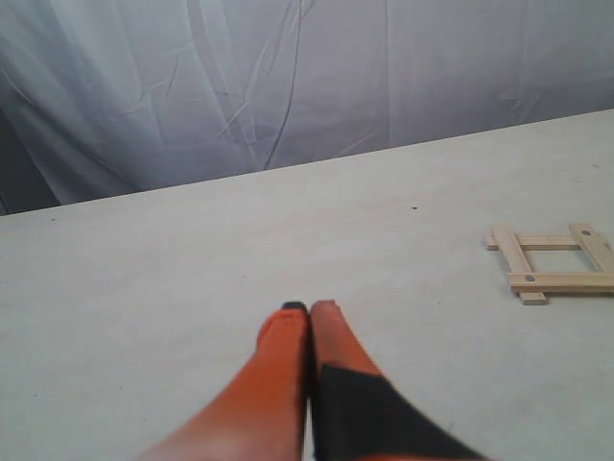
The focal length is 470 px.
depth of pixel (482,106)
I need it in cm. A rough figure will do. 89 centimeters
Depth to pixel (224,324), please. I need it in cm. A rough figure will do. 41 centimeters
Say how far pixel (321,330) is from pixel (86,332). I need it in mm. 380 millimeters
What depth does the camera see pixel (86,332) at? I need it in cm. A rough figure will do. 41 centimeters
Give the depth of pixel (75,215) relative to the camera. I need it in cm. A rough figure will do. 62 centimeters
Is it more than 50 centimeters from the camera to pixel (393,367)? Nope
